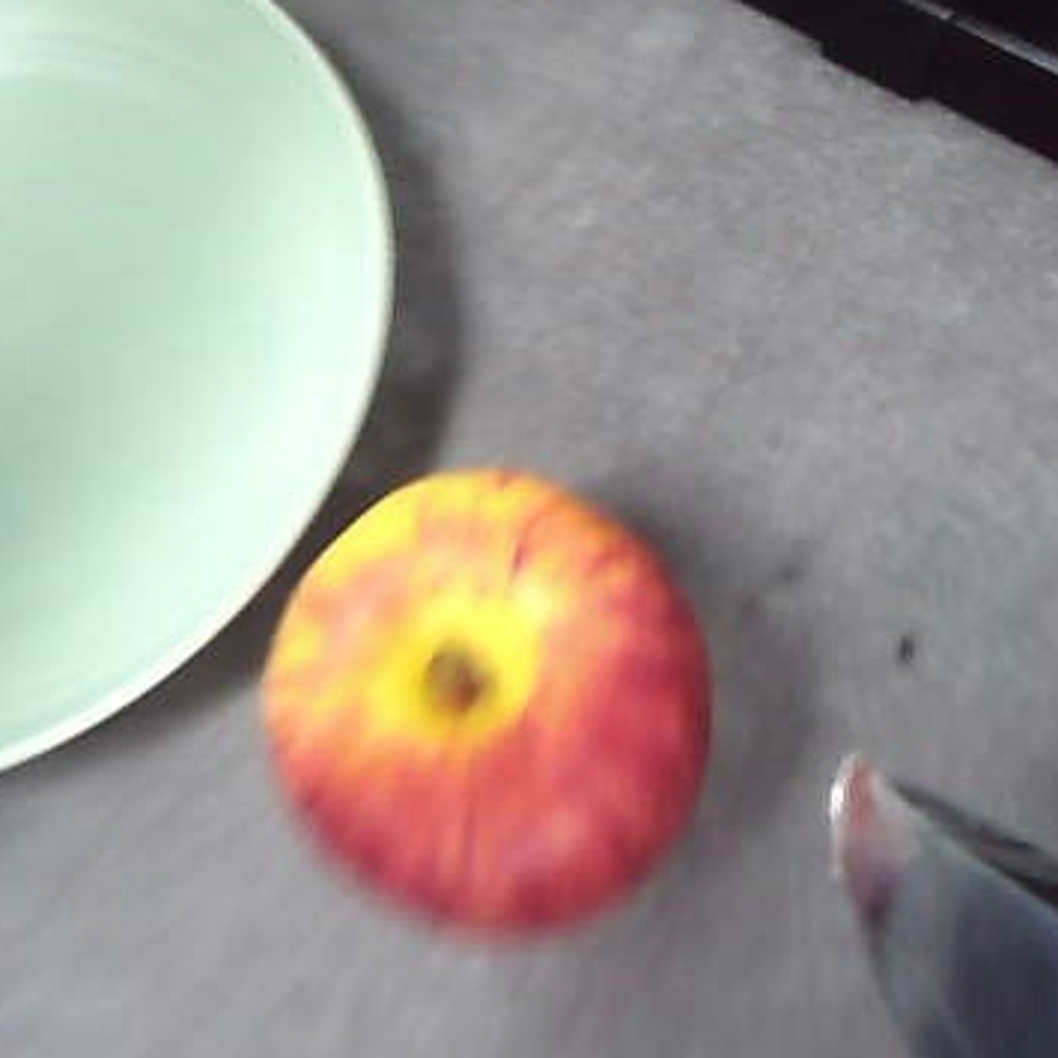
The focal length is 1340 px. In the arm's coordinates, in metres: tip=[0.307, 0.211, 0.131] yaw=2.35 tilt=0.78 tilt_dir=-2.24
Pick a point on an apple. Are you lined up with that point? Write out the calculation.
Apple: pixel (484, 698)
Where the gripper would land, going straight down: (429, 888)
Gap right in the image ≈ 0.008 m
Gap up in the image ≈ 0.026 m
Image right, in the arm's axes = (cos(yaw), sin(yaw)) = (cos(2.35), sin(2.35)) = (-0.703, 0.711)
Image up, in the arm's axes = (-sin(yaw), cos(yaw)) = (-0.711, -0.703)
Move = gap right × image right + gap up × image up = 0.008 × (-0.703, 0.711) + 0.026 × (-0.711, -0.703) = (-0.024, -0.013) m
New position = tip + move = (0.307, 0.211) + (-0.024, -0.013) = (0.283, 0.198) m
Length of the move = √((-0.024)² + (-0.013)²) = 0.027 m
Lined up (within 0.02 m)? 0.027 ≥ 0.02, so no
